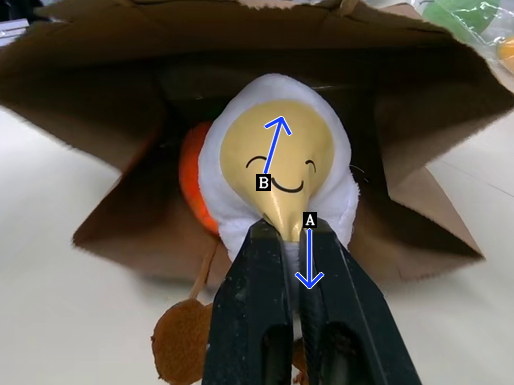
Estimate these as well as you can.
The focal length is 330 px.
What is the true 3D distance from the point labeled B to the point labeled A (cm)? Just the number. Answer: 5.8
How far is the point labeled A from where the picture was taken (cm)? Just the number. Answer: 7.1
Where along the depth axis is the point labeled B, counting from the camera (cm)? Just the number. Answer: 10.7
